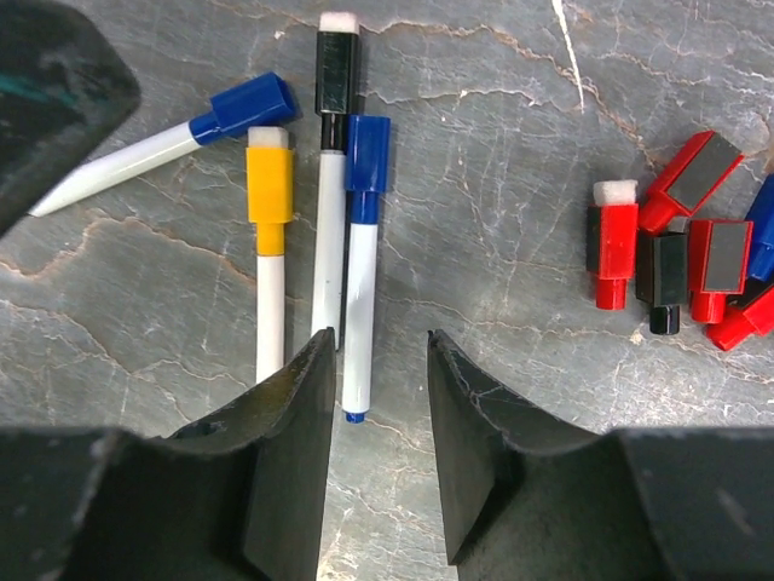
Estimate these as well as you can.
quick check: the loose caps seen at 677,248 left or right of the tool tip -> Right
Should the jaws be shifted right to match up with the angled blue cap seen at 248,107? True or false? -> False
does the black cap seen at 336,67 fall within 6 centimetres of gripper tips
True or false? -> False
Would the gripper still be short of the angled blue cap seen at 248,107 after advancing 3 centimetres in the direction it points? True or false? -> True
